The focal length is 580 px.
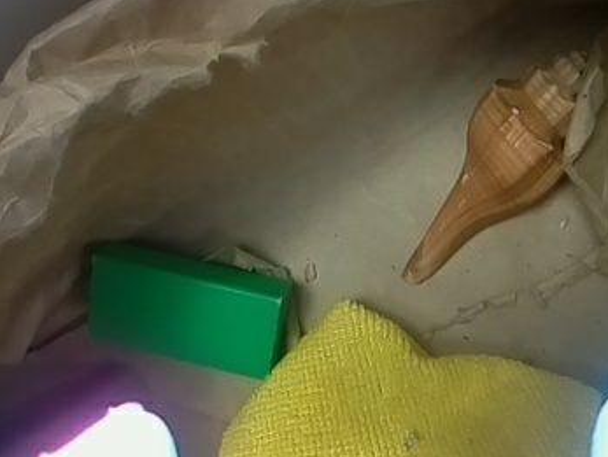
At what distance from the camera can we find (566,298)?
0.590 feet

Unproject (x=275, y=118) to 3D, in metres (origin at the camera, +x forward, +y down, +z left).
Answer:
(0.177, -0.033, 0.009)

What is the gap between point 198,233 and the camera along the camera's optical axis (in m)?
0.20

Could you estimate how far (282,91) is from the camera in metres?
0.17

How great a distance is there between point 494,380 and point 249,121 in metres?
0.10

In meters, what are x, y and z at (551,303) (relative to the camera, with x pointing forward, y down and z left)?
(0.181, 0.025, -0.079)

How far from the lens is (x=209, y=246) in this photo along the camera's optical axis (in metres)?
0.20

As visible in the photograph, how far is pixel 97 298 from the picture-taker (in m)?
0.19

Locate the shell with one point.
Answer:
(503, 160)

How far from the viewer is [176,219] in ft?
0.64

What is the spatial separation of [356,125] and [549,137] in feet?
0.20

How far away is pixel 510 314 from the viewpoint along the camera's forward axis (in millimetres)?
184

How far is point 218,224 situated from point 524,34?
117mm

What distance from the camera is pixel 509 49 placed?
175mm

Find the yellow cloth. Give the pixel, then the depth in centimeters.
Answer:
[391,454], 15.8 centimeters
